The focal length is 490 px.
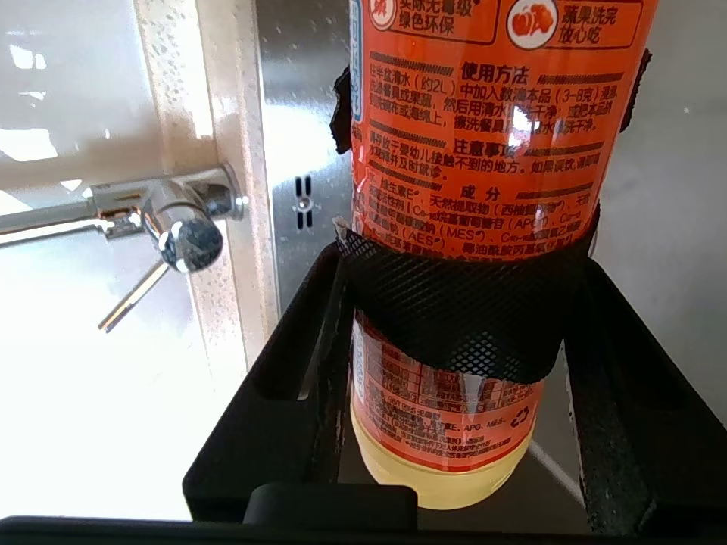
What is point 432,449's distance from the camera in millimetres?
122

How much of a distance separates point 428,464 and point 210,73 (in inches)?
15.31

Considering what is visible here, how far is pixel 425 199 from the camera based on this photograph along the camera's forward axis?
0.093 metres

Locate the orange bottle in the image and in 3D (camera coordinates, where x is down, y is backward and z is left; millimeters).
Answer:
[488, 152], at (-21, -85, -22)

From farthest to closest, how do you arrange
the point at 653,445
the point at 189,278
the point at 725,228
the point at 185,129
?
1. the point at 189,278
2. the point at 185,129
3. the point at 725,228
4. the point at 653,445

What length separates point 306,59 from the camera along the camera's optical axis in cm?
36.8

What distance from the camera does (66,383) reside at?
20.77 inches

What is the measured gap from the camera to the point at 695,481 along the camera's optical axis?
6.8 centimetres

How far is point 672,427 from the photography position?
0.250ft

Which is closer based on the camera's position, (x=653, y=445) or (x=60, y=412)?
(x=653, y=445)

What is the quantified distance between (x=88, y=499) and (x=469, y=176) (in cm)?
69.3

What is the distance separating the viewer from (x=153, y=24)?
0.400 meters

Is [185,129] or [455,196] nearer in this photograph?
[455,196]

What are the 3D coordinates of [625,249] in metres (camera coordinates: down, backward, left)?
(-0.018, -0.357, -0.199)

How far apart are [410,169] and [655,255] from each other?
1.035 ft

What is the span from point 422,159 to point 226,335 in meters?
0.532

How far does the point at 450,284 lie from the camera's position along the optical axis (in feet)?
0.320

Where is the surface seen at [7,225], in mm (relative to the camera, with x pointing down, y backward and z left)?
(-34, -377, 257)
